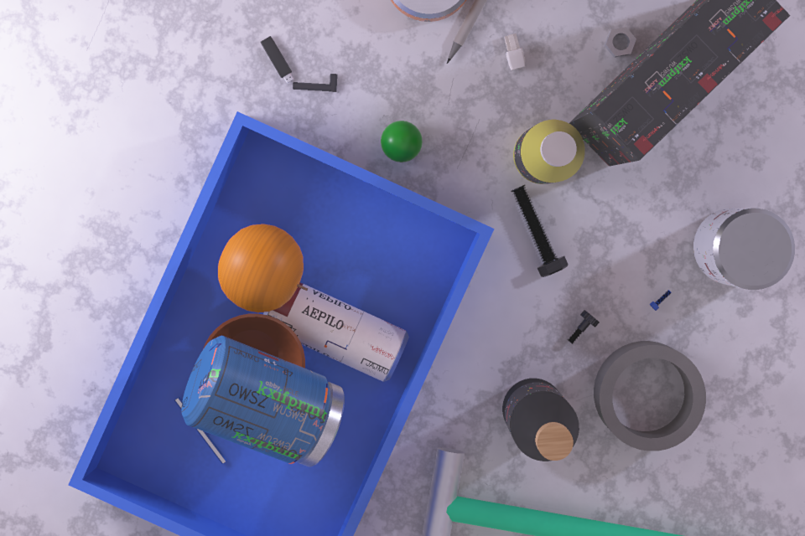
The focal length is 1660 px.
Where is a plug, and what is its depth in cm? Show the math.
Location: (514, 53)
Edges: (510, 34), (518, 68)
Apparent span = √((518 - 510)² + (68 - 34)²) = 35 px
True span ≈ 3.3 cm
Depth = focal length × true span / apparent span = 1660 × 3.3 / 35 = 156.5 cm
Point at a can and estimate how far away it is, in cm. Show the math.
Location: (343, 332)
Edges: (283, 305), (399, 358)
Apparent span = √((399 - 283)² + (358 - 305)²) = 128 px
True span ≈ 12.0 cm
Depth = focal length × true span / apparent span = 1660 × 12.0 / 128 = 155.6 cm
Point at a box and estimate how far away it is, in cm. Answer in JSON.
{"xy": [674, 75], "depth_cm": 138.6}
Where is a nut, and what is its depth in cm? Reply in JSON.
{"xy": [628, 37], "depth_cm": 157.9}
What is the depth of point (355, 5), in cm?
159.1
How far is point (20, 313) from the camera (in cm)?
160.2
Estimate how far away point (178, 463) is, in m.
1.605
